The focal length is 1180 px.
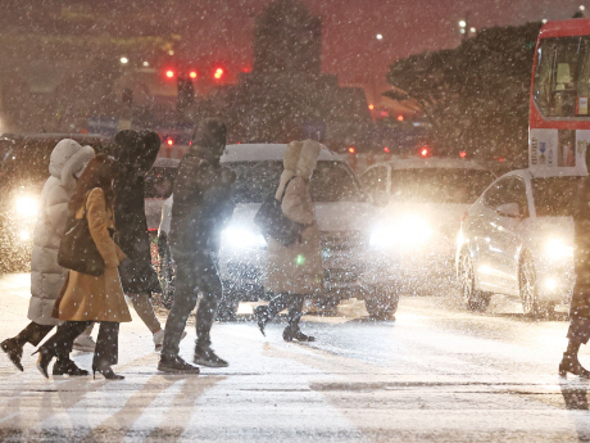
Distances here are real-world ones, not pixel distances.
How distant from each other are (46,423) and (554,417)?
2741mm

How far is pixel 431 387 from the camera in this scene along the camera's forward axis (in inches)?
290

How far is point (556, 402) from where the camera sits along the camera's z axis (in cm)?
686

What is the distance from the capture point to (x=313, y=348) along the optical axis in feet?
30.5

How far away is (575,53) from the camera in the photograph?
1926 centimetres

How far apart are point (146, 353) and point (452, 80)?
50.4 meters

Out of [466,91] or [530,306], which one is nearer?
[530,306]

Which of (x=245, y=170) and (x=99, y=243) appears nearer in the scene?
(x=99, y=243)

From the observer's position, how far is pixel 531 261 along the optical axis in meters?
11.5

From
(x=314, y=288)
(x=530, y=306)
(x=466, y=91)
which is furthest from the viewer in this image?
(x=466, y=91)

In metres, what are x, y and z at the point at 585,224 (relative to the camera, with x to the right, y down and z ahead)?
(1.94, 0.02, 7.81)

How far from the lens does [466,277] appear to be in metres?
13.5

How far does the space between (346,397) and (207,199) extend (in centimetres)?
178

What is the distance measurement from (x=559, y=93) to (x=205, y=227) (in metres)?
12.6

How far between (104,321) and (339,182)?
5269 millimetres

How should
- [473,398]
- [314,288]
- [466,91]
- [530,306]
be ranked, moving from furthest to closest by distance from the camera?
[466,91]
[530,306]
[314,288]
[473,398]

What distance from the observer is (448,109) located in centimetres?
5754

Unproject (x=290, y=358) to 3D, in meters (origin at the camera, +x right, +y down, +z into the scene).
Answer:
(-0.03, 1.01, 8.70)

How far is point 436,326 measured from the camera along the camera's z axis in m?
11.1

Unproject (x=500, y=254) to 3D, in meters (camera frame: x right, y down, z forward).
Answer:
(2.17, 0.35, 12.34)

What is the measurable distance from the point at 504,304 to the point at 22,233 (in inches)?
323

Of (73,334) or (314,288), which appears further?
(314,288)

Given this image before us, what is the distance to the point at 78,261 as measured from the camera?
293 inches
